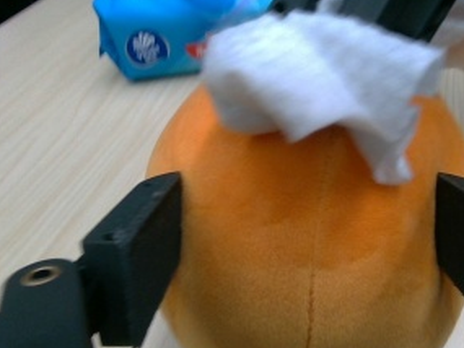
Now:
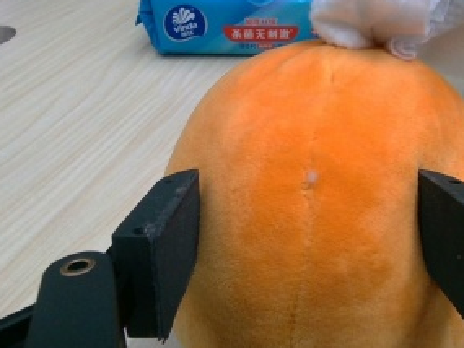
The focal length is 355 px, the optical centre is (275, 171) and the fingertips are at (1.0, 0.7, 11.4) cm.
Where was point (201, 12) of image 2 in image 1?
[159, 34]
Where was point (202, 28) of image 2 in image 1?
[165, 49]
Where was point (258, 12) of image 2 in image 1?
[217, 25]
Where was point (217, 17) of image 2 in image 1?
[177, 36]
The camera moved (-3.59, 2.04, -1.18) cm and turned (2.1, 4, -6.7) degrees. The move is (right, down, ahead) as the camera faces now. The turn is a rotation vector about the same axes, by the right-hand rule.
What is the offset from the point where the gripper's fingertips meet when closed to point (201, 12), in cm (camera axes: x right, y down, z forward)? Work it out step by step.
Same point in image 1: (159, 34)
Lens distortion: small
Without the rotation = (159, 34) rotated by (-2.1, -4, 6.7) degrees = (149, 32)
Disparity in x = 149 − 201 = -52 px
Pixels from centre = 149 − 275 = -126 px
Depth = (focal length × move right − pixels from centre × move ahead) ÷ disparity = (355 × (-3.59) − (-126) × (-1.18)) ÷ (-52) = (-1274.45 − 148.68) ÷ (-52) = -1423.13 ÷ (-52) = 27.4 cm
Right of the camera = (x − centre x) × depth ÷ focal length = (201 − 275) × 27.4 ÷ 355 = -5.7 cm
Down from the camera = (y − centre y) × depth ÷ focal length = (12 − 171) × 27.4 ÷ 355 = -12.3 cm
Offset = (right, down, depth) − fingertips = (-5.7, -12.3, 27.4) − (1.0, 0.7, 11.4) = (-6.7, -13.0, 16.0) cm
Between the fingers? no
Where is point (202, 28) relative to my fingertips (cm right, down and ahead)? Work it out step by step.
Same point in image 1: (165, 49)
Lens distortion: small
Without the rotation = (165, 49) rotated by (-2.1, -4, 6.7) degrees = (153, 47)
Disparity in x = 153 − 202 = -49 px
Pixels from centre = 153 − 275 = -122 px
Depth = (focal length × move right − pixels from centre × move ahead) ÷ disparity = (355 × (-3.59) − (-122) × (-1.18)) ÷ (-49) = (-1274.45 − 143.96) ÷ (-49) = -1418.41 ÷ (-49) = 28.9 cm
Right of the camera = (x − centre x) × depth ÷ focal length = (202 − 275) × 28.9 ÷ 355 = -5.9 cm
Down from the camera = (y − centre y) × depth ÷ focal length = (28 − 171) × 28.9 ÷ 355 = -11.6 cm
Offset = (right, down, depth) − fingertips = (-5.9, -11.6, 28.9) − (1.0, 0.7, 11.4) = (-6.9, -12.3, 17.5) cm
Between the fingers? no
